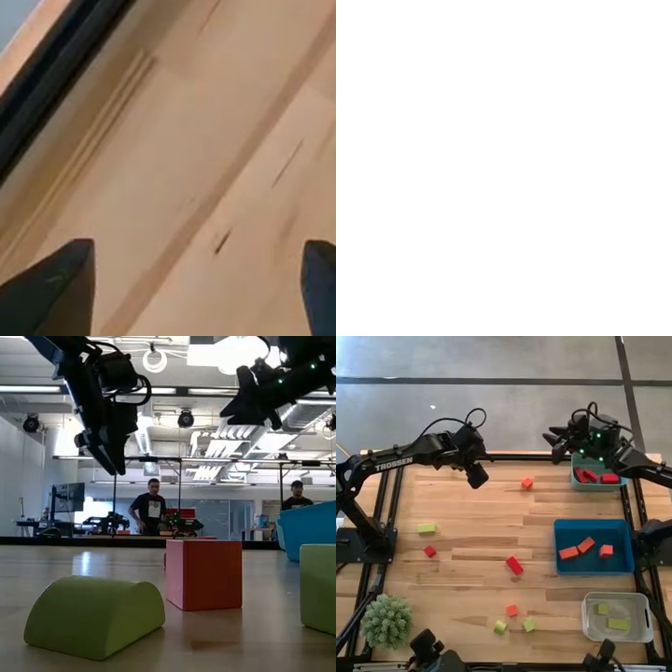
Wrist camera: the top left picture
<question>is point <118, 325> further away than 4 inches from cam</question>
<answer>yes</answer>
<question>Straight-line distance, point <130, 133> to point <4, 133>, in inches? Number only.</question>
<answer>2.5</answer>
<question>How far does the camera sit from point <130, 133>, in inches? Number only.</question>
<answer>10.8</answer>
